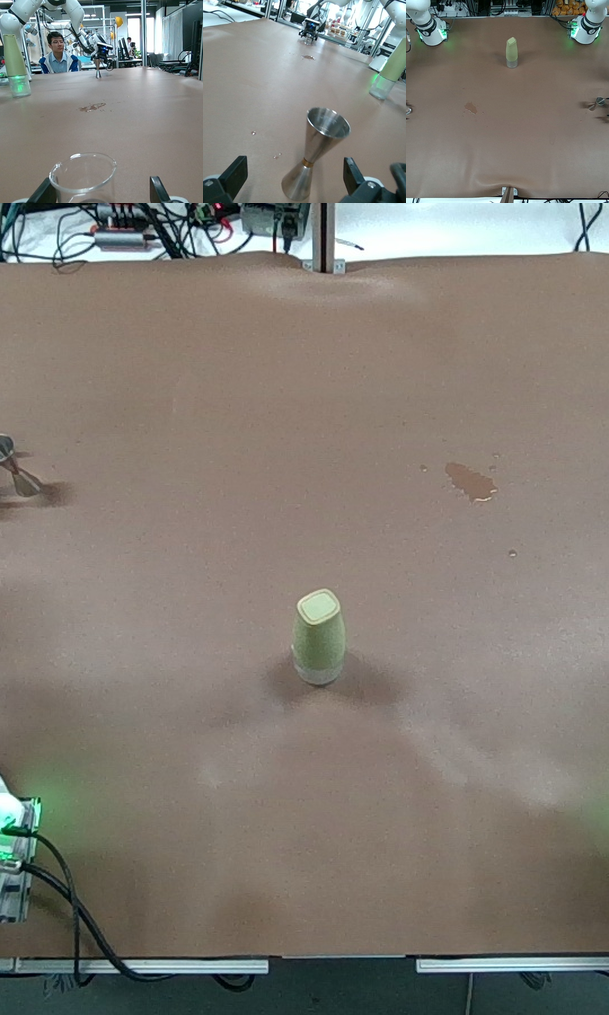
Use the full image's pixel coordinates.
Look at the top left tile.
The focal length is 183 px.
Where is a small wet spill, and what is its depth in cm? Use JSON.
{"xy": [91, 107], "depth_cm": 52.7}
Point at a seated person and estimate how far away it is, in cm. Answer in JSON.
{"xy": [60, 55], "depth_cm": 216.9}
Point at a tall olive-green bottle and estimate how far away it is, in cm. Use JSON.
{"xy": [14, 56], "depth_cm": 67.7}
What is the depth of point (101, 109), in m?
0.500
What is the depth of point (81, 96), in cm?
68.0
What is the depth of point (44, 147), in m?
0.302
